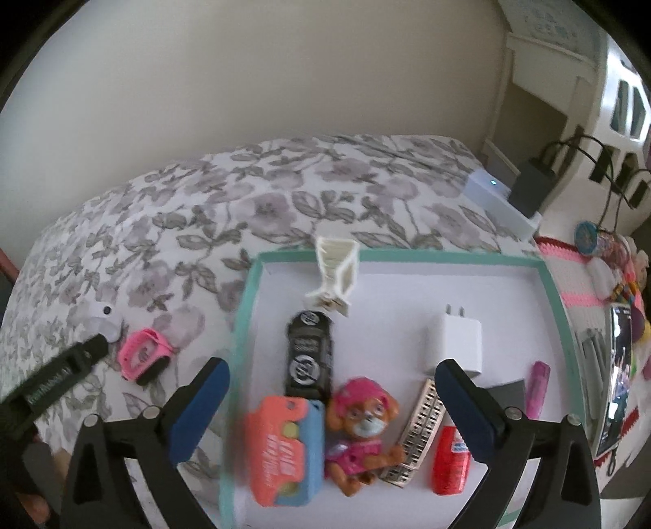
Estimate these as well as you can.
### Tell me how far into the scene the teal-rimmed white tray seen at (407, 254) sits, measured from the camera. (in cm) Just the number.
21.0

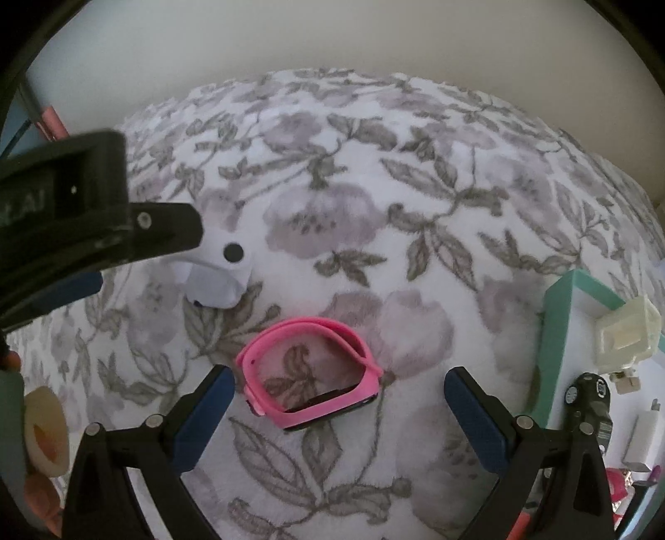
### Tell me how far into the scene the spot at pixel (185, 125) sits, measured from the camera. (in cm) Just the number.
25.9

